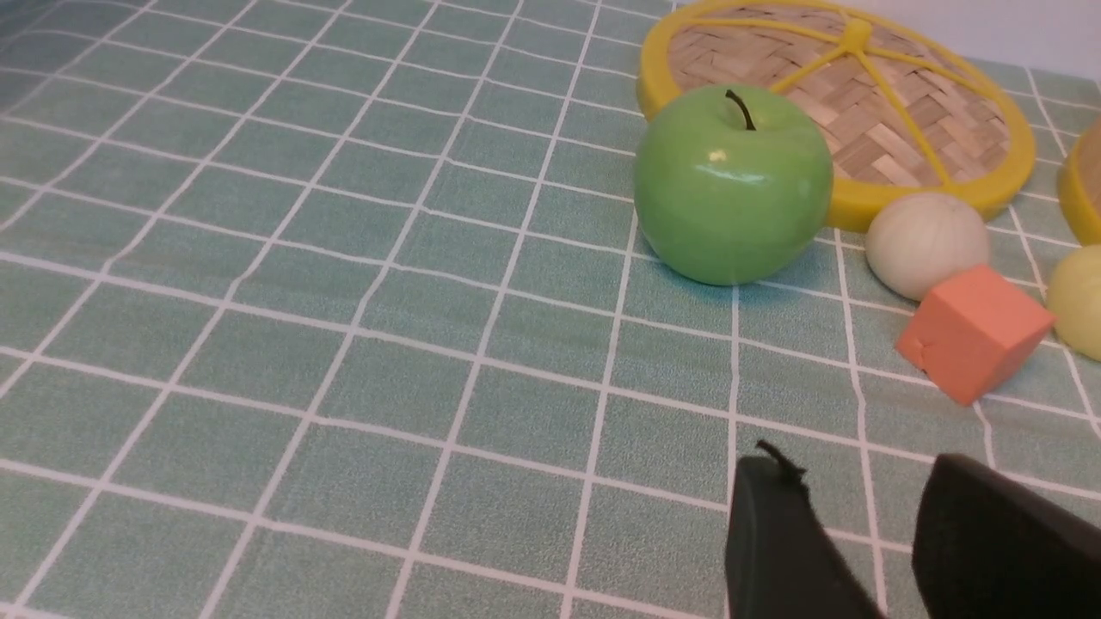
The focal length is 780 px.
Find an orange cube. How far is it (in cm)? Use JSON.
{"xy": [972, 331], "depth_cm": 28.6}
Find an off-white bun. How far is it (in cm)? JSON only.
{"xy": [925, 243], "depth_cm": 32.2}
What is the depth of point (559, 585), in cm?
22.8
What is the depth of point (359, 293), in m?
0.30
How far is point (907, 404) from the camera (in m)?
0.30
